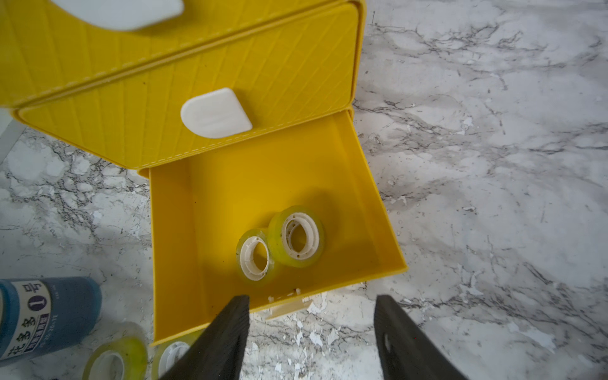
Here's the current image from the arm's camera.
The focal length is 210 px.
Query: Tell me if the glossy yellow-green tape roll near (298, 215) would slide into a 7 centimeters opening without touching the sides.
Result: yep
Query: What depth would a depth sensor at the camera report for the glossy yellow-green tape roll near (298, 215)? [cm] Use a full sentence.
Result: From where the picture was taken, the glossy yellow-green tape roll near (298, 215) is about 18.2 centimeters away.
